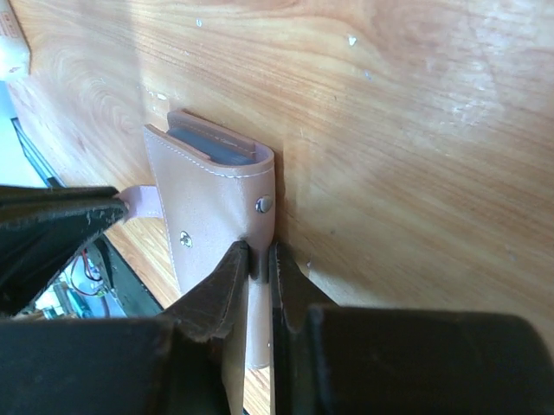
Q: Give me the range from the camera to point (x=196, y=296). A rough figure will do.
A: 9 centimeters
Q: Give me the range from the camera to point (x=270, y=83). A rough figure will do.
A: 12 centimeters
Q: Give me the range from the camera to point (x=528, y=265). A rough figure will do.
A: 8 centimeters
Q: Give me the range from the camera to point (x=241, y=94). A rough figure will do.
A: 13 centimeters
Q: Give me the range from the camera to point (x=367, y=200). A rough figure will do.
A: 11 centimeters
